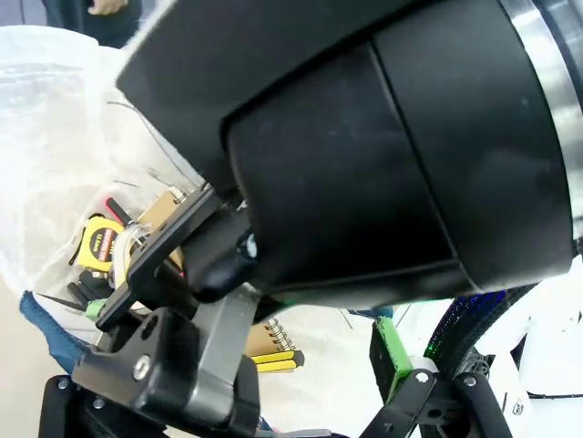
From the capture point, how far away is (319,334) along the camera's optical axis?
0.474 meters

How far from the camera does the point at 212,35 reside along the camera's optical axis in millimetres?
42

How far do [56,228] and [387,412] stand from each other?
39.2 centimetres

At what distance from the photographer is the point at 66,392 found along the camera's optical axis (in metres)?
0.076

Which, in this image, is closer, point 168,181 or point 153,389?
point 153,389

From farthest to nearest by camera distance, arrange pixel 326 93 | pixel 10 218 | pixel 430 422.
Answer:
pixel 10 218
pixel 430 422
pixel 326 93

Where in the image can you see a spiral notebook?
(271, 336)

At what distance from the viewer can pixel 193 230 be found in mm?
83

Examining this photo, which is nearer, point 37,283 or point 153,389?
point 153,389

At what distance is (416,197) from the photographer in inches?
1.56

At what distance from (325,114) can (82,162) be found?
404 millimetres

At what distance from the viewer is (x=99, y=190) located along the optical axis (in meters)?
0.355

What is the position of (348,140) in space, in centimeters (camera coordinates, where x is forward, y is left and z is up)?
(4.1, -0.8, 1.1)

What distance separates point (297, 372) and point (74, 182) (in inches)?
15.51

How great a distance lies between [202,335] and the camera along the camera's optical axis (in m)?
0.061

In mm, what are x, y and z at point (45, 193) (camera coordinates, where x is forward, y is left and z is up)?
(323, 288, 39)

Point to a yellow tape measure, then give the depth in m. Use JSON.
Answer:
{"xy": [98, 245], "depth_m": 0.336}

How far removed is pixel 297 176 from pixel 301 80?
1.4 cm

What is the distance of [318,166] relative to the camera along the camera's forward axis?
4.5 cm
